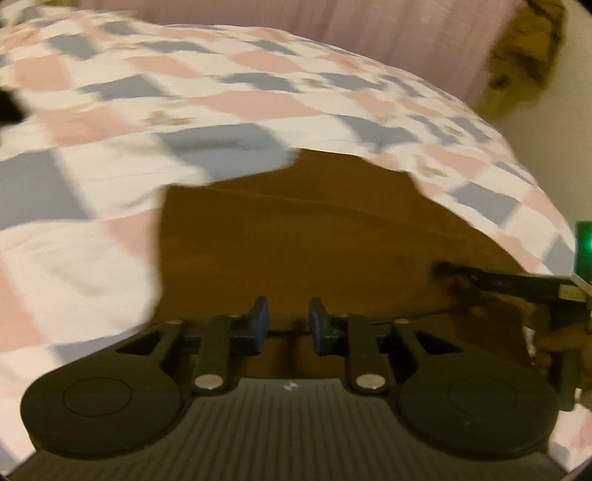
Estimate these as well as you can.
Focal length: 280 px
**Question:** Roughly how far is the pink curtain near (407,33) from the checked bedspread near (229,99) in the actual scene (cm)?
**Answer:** 138.9 centimeters or so.

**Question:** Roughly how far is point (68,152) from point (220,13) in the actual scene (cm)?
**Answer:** 124.5 centimeters or so.

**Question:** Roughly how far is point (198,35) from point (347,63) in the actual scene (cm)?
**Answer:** 47.3 centimeters or so.

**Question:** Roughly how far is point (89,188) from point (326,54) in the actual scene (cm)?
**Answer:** 79.3 centimeters or so.

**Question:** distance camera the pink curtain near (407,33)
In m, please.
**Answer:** Somewhere near 1.129 meters.

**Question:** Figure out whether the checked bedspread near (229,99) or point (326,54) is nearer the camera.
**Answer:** I'd say the checked bedspread near (229,99).

